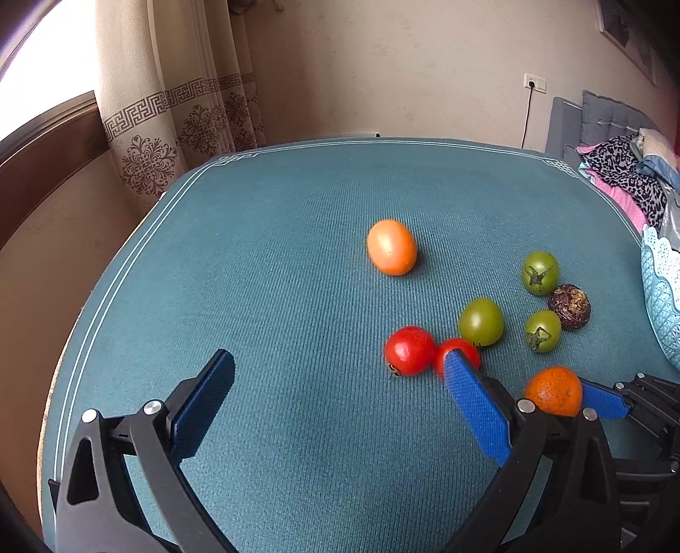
- the surface at [477, 122] camera distance (m): 1.10
- the surface at [513, 323] camera distance (m): 0.16
- the surface at [171, 98] camera distance (m): 0.43
- the surface at [539, 276] camera distance (m): 0.15
- the surface at [291, 407] camera distance (m): 0.13
- the surface at [143, 299] camera distance (m): 0.19
- est. distance the surface at [171, 98] to the surface at [195, 346] (m): 0.63
